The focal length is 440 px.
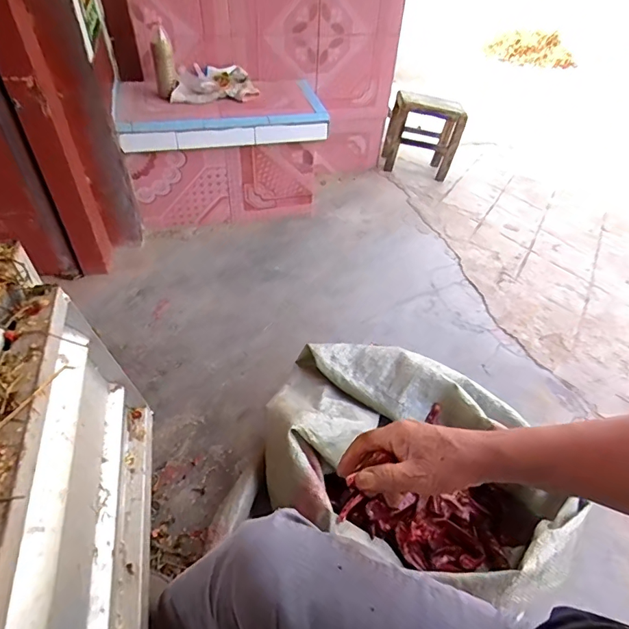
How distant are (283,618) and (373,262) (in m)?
1.281

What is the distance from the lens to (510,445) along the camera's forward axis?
394mm

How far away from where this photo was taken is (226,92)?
55.04 inches

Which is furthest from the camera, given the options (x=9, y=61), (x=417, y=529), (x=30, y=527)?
(x=9, y=61)

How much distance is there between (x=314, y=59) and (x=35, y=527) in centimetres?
154.2

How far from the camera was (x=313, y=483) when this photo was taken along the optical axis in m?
0.756

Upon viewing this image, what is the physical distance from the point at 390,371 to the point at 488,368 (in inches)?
19.56

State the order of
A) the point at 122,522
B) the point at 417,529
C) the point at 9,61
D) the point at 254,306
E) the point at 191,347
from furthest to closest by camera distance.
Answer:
the point at 254,306 > the point at 191,347 > the point at 9,61 > the point at 417,529 > the point at 122,522

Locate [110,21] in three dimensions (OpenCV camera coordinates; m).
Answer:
(-0.608, -0.873, 1.322)

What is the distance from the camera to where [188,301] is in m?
1.363

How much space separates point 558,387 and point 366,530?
2.473 feet

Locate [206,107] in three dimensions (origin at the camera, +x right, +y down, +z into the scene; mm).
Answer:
(-339, -651, 1393)

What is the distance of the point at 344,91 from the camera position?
5.253ft

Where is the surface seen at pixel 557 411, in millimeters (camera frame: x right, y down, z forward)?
(657, 262, 1199)

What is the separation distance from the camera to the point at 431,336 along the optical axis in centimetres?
136.3

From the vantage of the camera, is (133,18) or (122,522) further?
(133,18)

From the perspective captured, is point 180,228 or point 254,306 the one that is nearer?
point 254,306

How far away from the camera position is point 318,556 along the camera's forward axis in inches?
16.65

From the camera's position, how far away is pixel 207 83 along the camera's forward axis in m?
1.375

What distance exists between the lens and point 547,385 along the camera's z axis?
4.111 ft

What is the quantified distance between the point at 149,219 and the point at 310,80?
0.742 meters

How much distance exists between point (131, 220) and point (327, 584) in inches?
51.66
